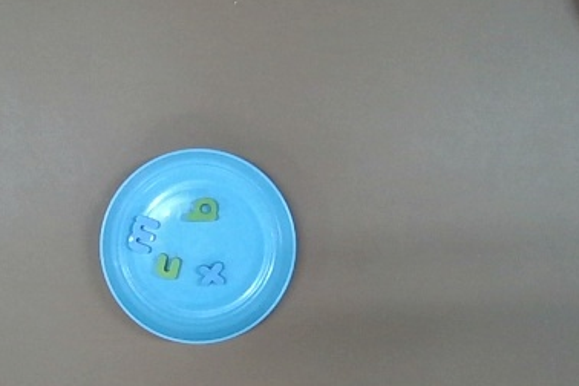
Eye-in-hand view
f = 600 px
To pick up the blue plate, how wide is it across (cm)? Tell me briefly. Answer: About 19.9cm across.
